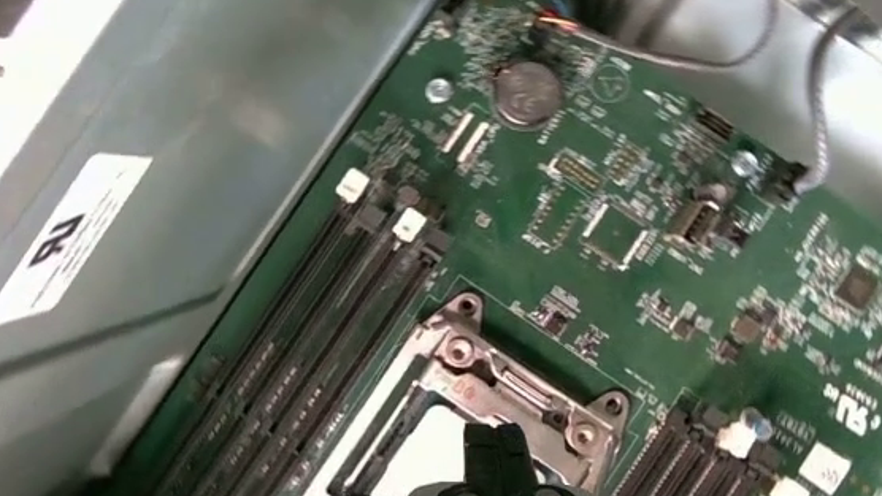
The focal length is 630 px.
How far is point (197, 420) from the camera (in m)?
0.20
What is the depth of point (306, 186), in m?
0.20
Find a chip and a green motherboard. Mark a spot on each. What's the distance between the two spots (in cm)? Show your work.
Chip: pixel (857, 290), depth ≈ 19.9 cm
Green motherboard: pixel (643, 252), depth ≈ 20.1 cm
Difference across the image ≈ 7.0 cm
Depth difference = 20.1 - 19.9 = 0.2 cm
Total distance = sqrt(difference across the image^2 + depth difference^2) = sqrt(7.0^2 + 0.2^2) = 7.0 cm
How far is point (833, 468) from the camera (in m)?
0.20
